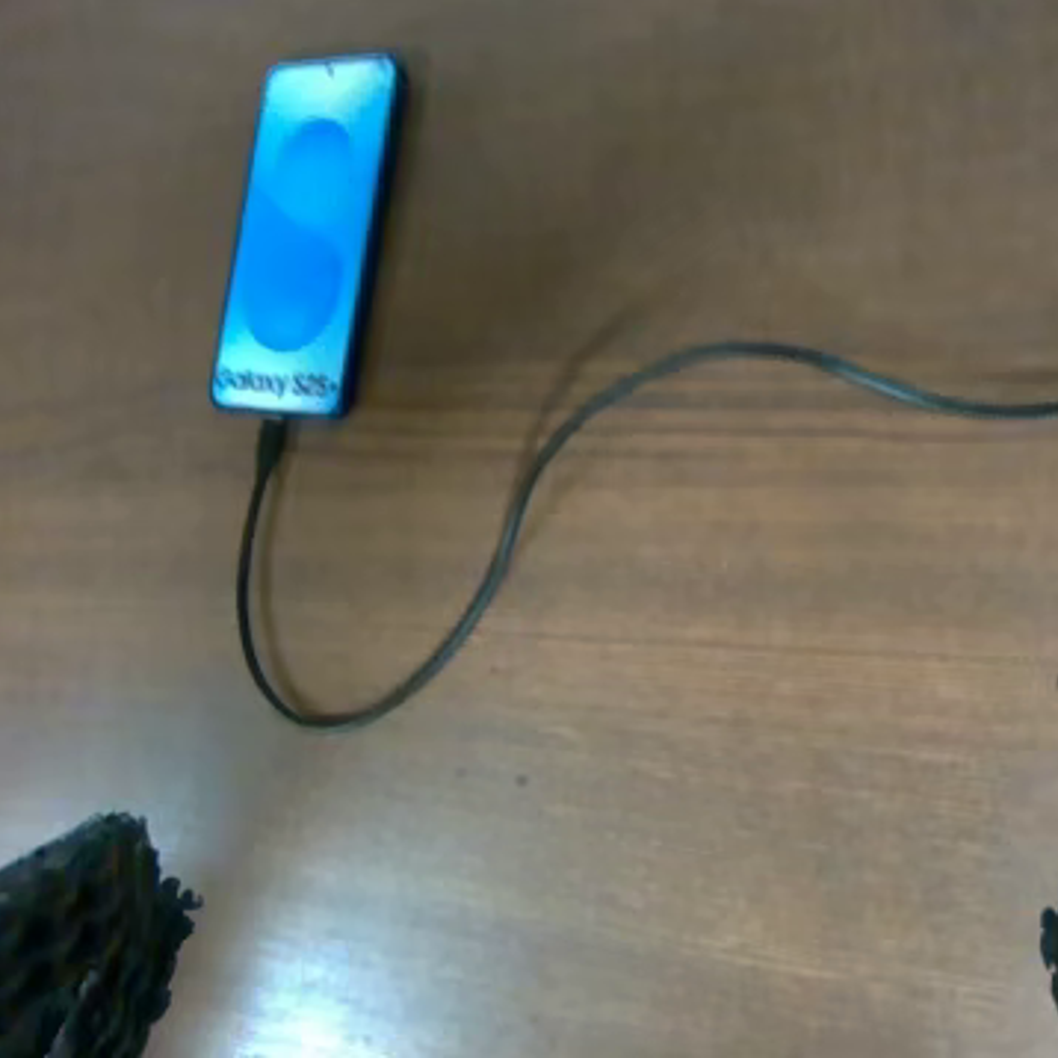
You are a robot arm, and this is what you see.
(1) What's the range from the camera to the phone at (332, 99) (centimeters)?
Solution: Looks like 42.0 centimeters.
